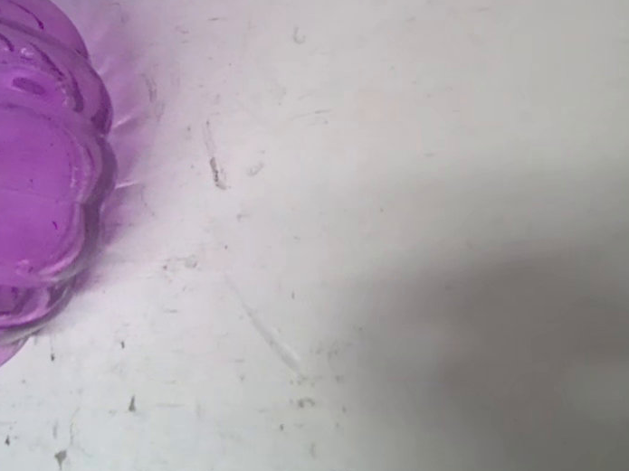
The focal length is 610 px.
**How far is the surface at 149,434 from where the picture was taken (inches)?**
Close to 6.0 inches.

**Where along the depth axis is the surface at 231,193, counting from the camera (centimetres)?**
The camera is 15.1 centimetres from the surface at 231,193.

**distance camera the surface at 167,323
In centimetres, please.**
It's roughly 15.4 centimetres from the lens.

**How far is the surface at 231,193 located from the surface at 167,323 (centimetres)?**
Approximately 3.4 centimetres.

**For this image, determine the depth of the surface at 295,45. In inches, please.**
Close to 5.8 inches.

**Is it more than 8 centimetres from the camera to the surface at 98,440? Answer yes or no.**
yes

